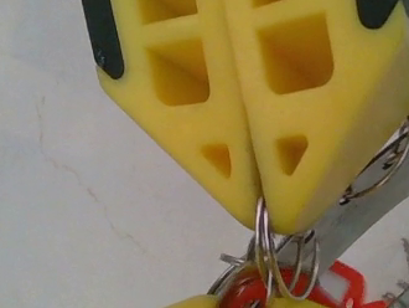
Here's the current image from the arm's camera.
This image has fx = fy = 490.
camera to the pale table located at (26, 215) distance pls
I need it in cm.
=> 46.0
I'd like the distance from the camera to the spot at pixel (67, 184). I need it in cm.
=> 43.9
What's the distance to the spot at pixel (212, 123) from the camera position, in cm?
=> 7.7
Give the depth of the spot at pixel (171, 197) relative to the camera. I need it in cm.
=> 36.8
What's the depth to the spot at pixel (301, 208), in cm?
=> 7.4
